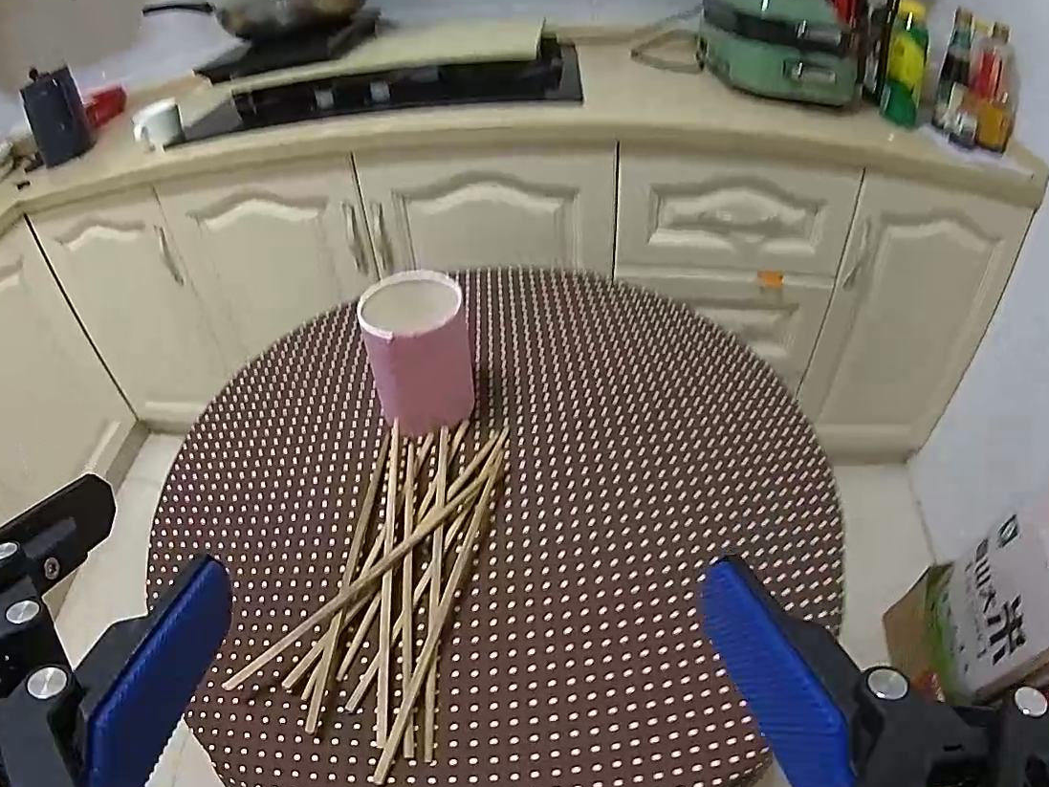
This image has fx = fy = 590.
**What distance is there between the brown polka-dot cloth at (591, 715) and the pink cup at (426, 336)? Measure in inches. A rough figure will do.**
The Euclidean distance from the brown polka-dot cloth at (591, 715) to the pink cup at (426, 336) measures 11 inches.

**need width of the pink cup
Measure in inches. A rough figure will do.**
The real width of the pink cup is roughly 3 inches.

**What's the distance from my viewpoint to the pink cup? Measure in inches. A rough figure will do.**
The pink cup has a depth from the camera of 16 inches.

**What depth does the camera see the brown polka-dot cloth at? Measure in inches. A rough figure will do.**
The range from the camera to the brown polka-dot cloth is 12 inches.

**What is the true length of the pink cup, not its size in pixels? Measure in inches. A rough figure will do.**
Measured end to end, the pink cup is approximately 5 inches.

